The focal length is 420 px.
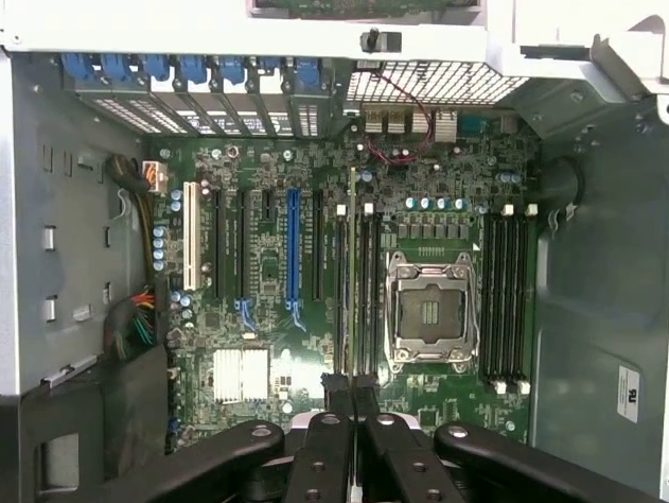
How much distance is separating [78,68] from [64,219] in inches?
3.25

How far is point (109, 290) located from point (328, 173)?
18.6 centimetres

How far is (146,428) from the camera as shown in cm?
28.6

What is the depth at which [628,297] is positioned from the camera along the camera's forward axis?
0.246m

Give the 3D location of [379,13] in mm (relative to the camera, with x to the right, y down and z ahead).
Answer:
(35, -189, 331)

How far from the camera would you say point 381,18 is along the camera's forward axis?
1.117 feet

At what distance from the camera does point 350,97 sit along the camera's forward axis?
0.301 metres

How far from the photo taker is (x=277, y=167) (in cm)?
34.4

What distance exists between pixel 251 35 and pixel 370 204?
0.539ft

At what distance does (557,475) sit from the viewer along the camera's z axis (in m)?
0.081

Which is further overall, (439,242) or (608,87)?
(439,242)

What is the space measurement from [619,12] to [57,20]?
436 millimetres

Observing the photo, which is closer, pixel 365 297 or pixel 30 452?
pixel 30 452

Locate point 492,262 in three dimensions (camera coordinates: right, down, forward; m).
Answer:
(0.133, 0.009, 0.353)

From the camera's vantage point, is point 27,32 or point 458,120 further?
point 458,120

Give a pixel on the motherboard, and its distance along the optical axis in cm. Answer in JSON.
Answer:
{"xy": [312, 168], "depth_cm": 34.5}

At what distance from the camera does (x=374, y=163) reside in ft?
1.137

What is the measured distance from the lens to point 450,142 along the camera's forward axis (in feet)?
1.054
